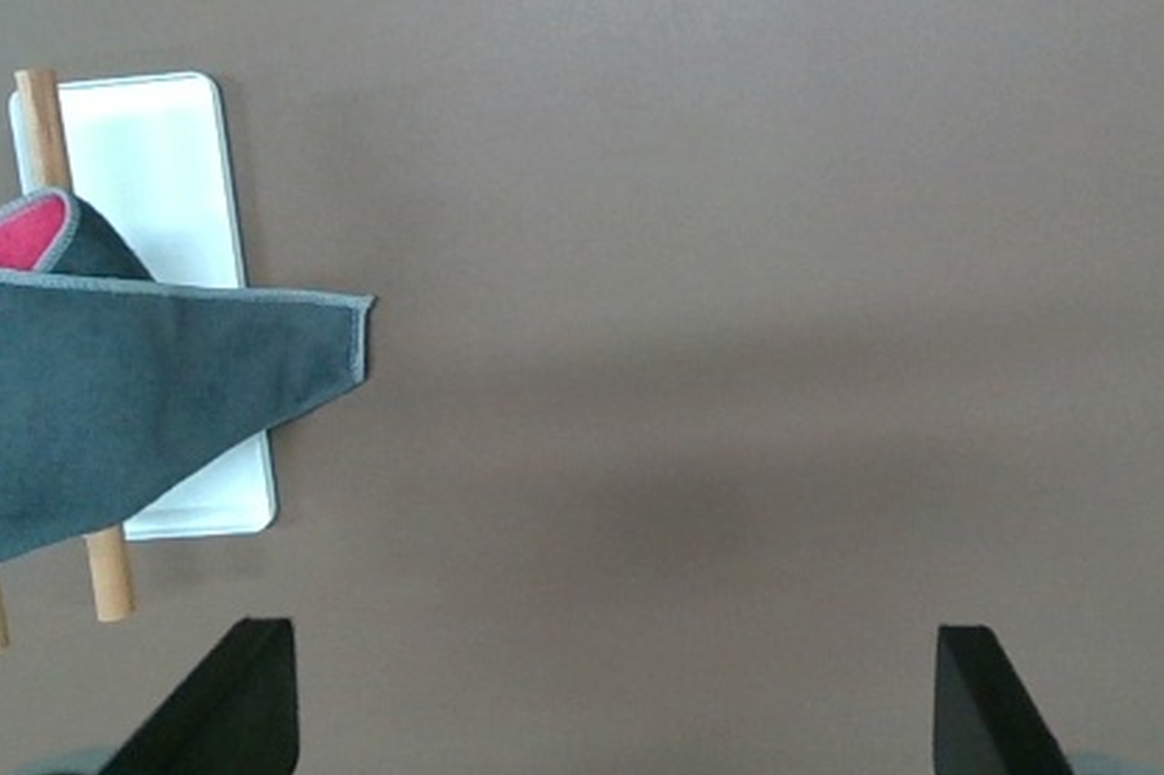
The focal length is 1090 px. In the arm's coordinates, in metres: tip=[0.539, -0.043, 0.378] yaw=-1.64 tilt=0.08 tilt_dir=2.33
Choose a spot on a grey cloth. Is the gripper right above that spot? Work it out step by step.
Grey cloth: at (29, 404)
Where the gripper would land: (712, 243)
Error right in the image ≈ -0.277 m
Error up in the image ≈ -0.044 m
Image right, in the arm's axes = (cos(yaw), sin(yaw)) = (cos(-1.64), sin(-1.64)) = (-0.069, -0.998)
Image up, in the arm's axes = (-sin(yaw), cos(yaw)) = (0.998, -0.069)
Move = error right · image right + error up · image up = -0.277 · (-0.069, -0.998) + (-0.044) · (0.998, -0.069) = (-0.025, 0.279) m
Goal = tip + move = (0.539, -0.043) + (-0.025, 0.279) = (0.514, 0.236) m
Distance to move = √((-0.025)² + 0.279²) = 0.280 m
Lined up (within 0.02 m)? 0.280 ≥ 0.02, so no
